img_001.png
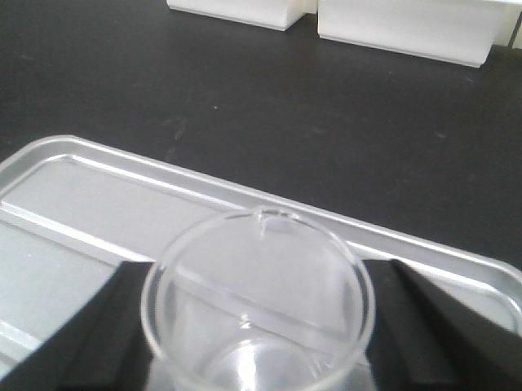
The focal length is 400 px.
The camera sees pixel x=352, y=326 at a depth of 96 mm.
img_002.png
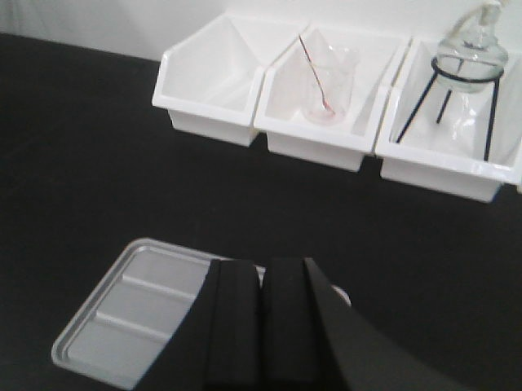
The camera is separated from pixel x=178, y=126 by 606 mm.
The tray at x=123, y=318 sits 369 mm from the camera.
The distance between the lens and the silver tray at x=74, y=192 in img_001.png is 190 mm.
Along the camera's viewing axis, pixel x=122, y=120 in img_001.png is 247 mm out.
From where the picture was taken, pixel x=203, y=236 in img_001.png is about 124 mm away.
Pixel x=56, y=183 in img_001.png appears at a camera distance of 194 mm.
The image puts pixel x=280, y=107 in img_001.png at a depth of 265 mm.
